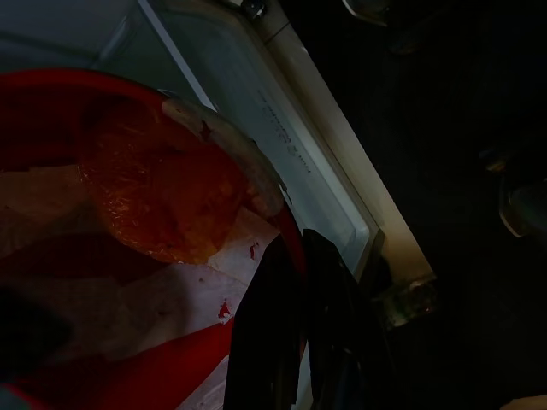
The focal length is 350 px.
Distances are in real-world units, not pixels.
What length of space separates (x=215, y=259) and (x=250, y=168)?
68 millimetres

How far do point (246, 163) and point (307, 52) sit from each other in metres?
0.680

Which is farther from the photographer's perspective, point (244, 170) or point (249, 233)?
point (249, 233)

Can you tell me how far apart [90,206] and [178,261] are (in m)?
0.043

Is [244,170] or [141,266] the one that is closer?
[244,170]

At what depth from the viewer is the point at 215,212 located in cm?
12.2

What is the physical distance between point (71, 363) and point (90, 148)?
8.4cm

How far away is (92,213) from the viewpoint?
14.2cm

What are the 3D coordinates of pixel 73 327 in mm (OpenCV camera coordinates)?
(-81, 50, 139)

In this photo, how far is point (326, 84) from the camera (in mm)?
692

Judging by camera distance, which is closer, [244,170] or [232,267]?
[244,170]

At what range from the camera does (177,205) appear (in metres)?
0.123

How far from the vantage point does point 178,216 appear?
12.5 cm

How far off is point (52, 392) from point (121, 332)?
2.9 cm

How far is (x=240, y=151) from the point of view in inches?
3.11

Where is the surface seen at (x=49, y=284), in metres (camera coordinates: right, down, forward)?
(-0.089, 0.032, 0.137)

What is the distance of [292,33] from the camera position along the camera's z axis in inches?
27.46

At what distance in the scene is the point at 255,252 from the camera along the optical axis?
0.126 metres

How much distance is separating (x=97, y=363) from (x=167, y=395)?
0.031 meters

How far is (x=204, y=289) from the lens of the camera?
14.6 centimetres

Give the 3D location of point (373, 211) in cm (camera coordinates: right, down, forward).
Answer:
(20.2, 1.7, 71.6)
